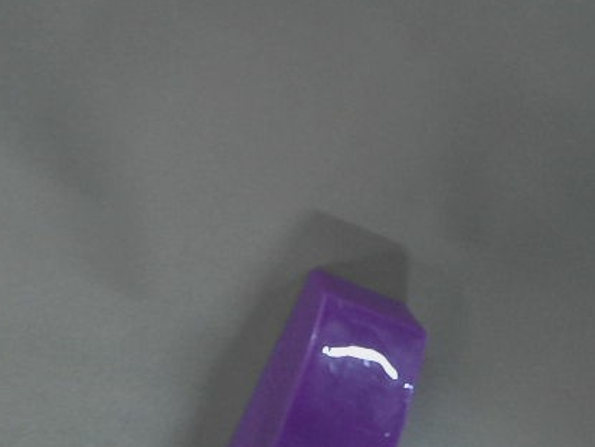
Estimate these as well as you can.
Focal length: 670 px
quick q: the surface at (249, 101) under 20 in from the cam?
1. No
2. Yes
2

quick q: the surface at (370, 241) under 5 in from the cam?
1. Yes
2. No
2

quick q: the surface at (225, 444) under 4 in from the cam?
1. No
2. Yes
1

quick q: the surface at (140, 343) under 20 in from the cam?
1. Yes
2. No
1

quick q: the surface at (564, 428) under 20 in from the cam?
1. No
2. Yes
2

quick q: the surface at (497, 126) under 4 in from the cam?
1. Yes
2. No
2

